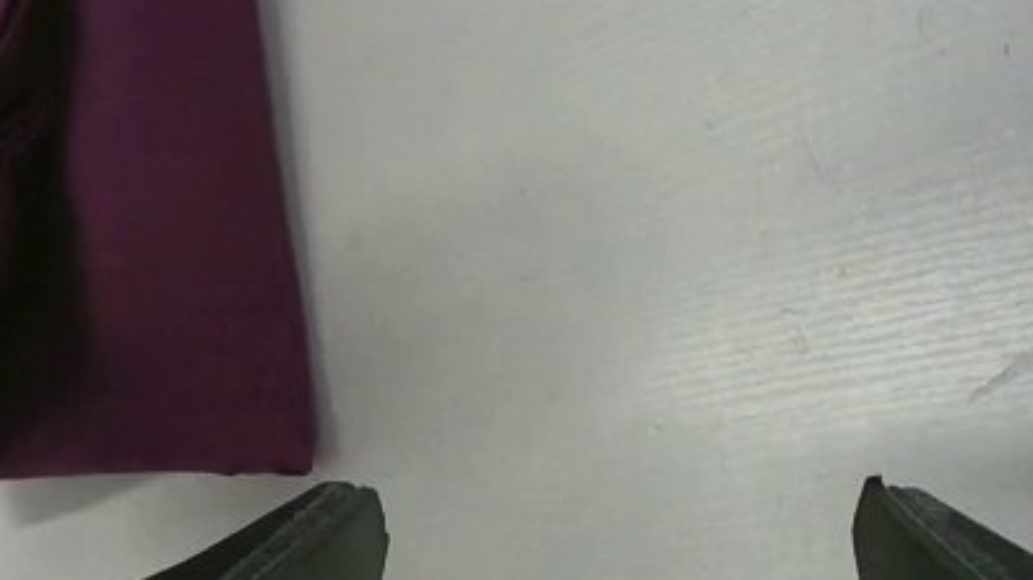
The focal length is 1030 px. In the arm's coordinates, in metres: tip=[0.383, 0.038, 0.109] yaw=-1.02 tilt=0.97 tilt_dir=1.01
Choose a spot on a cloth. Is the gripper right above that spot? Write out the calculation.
Cloth: pixel (48, 287)
Going straight down, the gripper lands at: (849, 432)
Offset right in the image ≈ -0.230 m
Offset up in the image ≈ 0.036 m
Image right, in the arm's axes = (cos(yaw), sin(yaw)) = (cos(-1.02), sin(-1.02)) = (0.523, -0.852)
Image up, in the arm's axes = (-sin(yaw), cos(yaw)) = (0.852, 0.523)
Move = offset right * image right + offset up * image up = -0.230 * (0.523, -0.852) + 0.036 * (0.852, 0.523) = (-0.090, 0.215) m
New position = tip + move = (0.383, 0.038) + (-0.090, 0.215) = (0.293, 0.253) m
Length of the move = sqrt((-0.090)^2 + 0.215^2) = 0.233 m
Lined up (within 0.02 m)? 0.233 >= 0.02, so no
